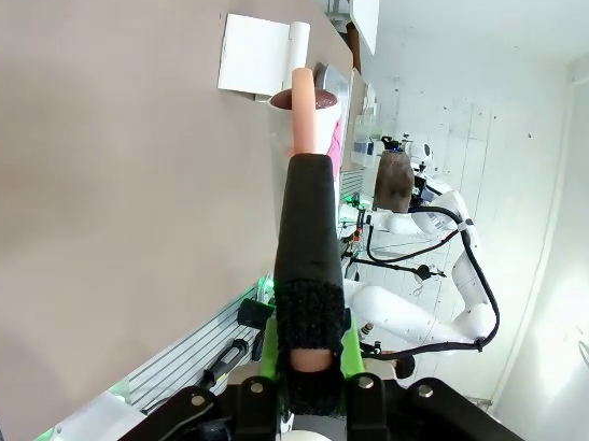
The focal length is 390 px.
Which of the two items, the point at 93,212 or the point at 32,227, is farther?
the point at 93,212

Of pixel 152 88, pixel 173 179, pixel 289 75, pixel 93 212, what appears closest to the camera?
pixel 93 212

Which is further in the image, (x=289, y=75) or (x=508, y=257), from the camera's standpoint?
(x=508, y=257)

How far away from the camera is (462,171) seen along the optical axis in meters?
3.65

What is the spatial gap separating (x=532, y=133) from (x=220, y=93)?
12.507 ft

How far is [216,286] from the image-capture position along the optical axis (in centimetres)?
58.4

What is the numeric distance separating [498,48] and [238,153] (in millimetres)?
3793

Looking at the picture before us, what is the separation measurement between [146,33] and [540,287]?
4092mm

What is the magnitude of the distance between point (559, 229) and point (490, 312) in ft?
9.36

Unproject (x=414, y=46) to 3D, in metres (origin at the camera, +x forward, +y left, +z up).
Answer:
(3.594, -1.226, 1.781)

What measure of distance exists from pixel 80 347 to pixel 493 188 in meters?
3.95

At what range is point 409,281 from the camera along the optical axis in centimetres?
383.2

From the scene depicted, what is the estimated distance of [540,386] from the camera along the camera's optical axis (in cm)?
269.5

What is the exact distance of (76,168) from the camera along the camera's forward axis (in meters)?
0.29

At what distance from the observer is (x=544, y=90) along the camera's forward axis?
3179mm

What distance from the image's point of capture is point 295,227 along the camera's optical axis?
12.1 centimetres

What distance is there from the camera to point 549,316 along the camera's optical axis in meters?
2.94

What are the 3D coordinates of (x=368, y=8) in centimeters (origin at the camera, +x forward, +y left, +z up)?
(138.4, -30.0, 85.2)

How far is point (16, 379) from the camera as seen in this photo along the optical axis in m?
0.24

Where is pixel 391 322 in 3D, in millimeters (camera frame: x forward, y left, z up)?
(1080, -283, -294)

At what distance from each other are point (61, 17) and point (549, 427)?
11.207ft

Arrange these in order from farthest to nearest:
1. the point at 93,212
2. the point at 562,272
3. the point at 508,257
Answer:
the point at 508,257
the point at 562,272
the point at 93,212
